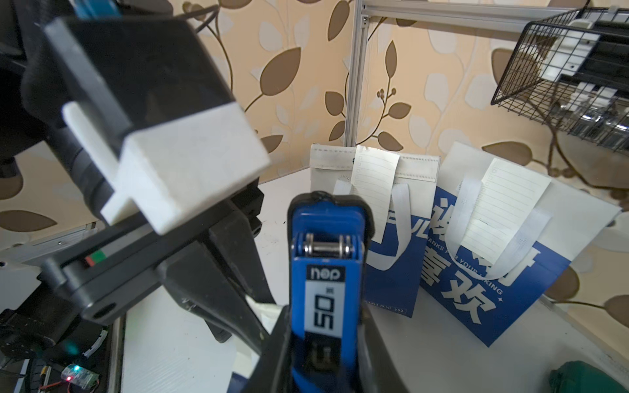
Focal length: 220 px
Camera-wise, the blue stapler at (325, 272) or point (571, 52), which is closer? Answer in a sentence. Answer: Out of the blue stapler at (325, 272) and point (571, 52), closest to the camera is the blue stapler at (325, 272).
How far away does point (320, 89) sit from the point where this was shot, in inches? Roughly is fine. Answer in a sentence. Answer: The distance from the camera to point (320, 89) is 28 inches.
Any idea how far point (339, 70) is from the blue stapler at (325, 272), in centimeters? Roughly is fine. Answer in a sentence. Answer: The straight-line distance between point (339, 70) and the blue stapler at (325, 272) is 77 centimeters.
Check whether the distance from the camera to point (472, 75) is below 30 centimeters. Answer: No.
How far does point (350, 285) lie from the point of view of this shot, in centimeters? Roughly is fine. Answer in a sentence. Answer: The distance from the camera to point (350, 285) is 6 centimeters.
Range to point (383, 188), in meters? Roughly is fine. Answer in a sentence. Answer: The estimated depth of point (383, 188) from the camera is 0.34 meters.
